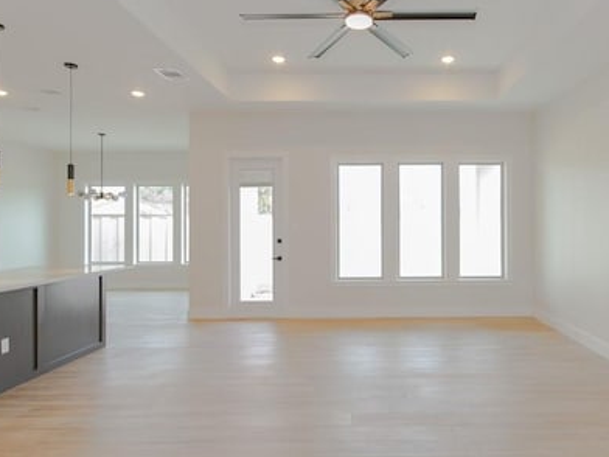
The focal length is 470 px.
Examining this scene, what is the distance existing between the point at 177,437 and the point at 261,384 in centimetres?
102

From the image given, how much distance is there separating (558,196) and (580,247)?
883mm

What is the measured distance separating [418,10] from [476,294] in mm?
4034

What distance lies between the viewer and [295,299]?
22.4ft

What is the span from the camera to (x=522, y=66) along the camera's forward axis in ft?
16.1

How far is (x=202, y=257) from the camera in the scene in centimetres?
689

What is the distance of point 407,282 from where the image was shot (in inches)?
262

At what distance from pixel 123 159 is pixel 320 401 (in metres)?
9.05

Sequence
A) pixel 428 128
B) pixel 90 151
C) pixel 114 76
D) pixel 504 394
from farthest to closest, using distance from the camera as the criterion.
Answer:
pixel 90 151 → pixel 428 128 → pixel 114 76 → pixel 504 394

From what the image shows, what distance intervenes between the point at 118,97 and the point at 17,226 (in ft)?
17.4

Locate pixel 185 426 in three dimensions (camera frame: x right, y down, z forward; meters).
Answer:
(-0.76, 1.31, 3.22)

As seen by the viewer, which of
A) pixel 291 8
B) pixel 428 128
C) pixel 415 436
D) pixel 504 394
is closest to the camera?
pixel 415 436

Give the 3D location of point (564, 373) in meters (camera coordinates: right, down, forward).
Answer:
(2.30, 1.29, 3.81)

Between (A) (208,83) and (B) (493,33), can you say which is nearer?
(B) (493,33)

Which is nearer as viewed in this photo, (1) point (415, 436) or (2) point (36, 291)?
(1) point (415, 436)

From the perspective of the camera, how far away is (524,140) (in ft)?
21.1

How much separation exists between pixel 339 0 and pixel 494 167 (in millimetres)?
4333

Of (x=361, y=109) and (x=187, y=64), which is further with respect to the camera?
(x=361, y=109)

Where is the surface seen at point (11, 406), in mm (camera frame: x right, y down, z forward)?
(-2119, 1315, 3813)

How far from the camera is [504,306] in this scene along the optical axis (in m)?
6.42

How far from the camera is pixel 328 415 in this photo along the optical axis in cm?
323

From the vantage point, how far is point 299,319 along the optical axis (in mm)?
6749

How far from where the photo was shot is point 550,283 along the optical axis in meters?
5.78
